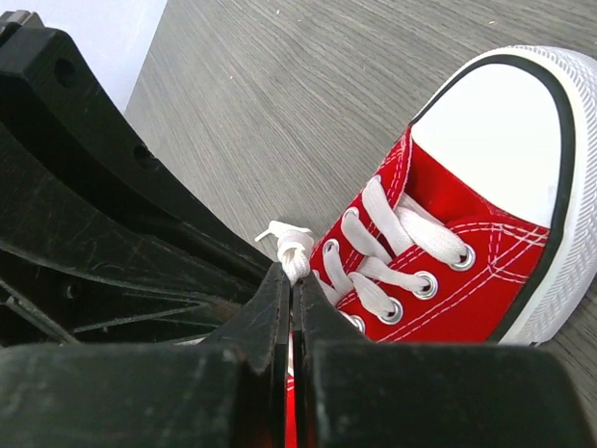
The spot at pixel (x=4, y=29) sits 0.110 m from the camera.
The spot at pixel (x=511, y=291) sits 0.134 m from the camera.
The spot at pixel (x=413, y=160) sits 0.159 m from the camera.
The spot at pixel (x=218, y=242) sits 0.144 m from the camera.
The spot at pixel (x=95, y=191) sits 0.129 m from the camera.
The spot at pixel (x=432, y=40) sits 0.215 m from the camera.
